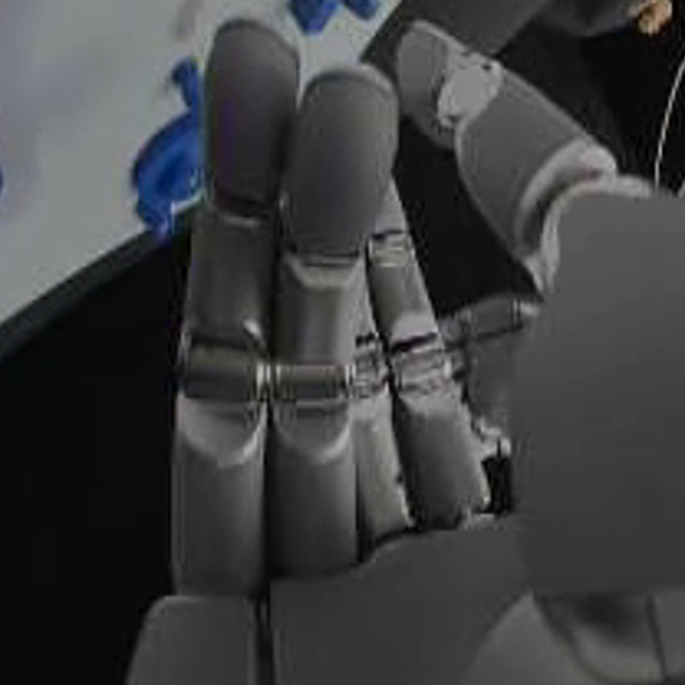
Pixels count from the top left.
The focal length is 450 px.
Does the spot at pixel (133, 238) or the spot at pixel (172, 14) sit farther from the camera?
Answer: spot at pixel (133, 238)
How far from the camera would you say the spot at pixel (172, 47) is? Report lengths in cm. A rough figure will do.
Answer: 17
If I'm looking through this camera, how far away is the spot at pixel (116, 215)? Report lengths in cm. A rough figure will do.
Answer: 26
